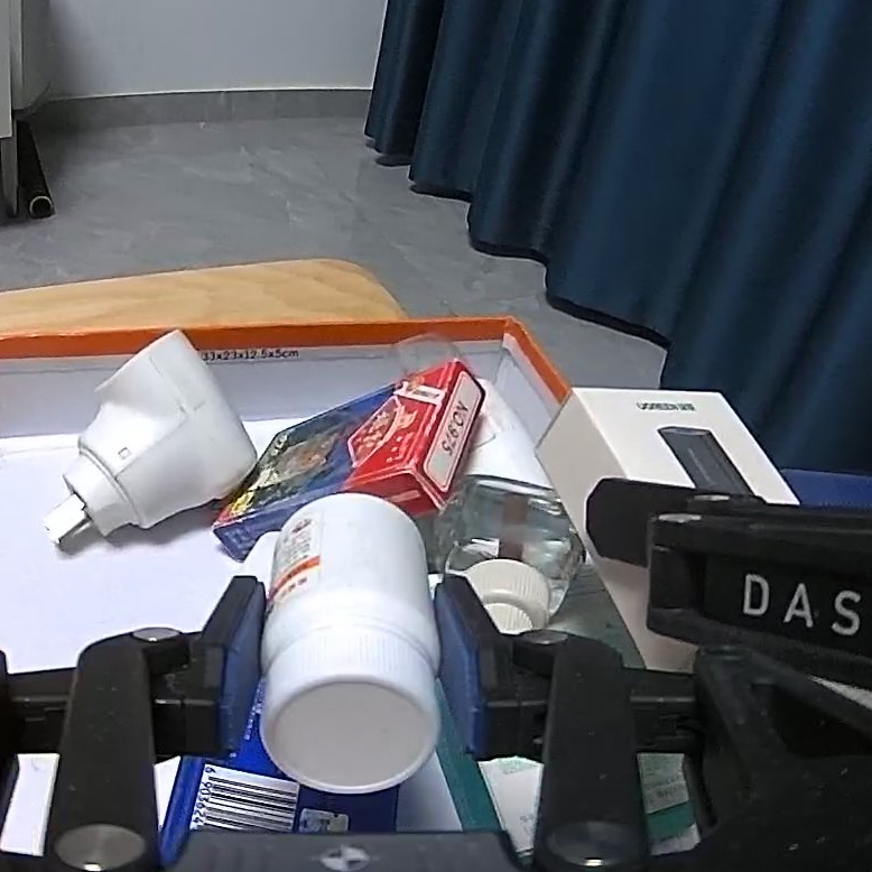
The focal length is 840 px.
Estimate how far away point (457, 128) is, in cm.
142.7
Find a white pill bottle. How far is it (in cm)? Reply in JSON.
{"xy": [351, 650], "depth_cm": 12.6}
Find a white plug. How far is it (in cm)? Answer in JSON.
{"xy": [164, 447], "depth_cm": 27.6}
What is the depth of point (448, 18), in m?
1.329
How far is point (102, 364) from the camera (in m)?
0.316
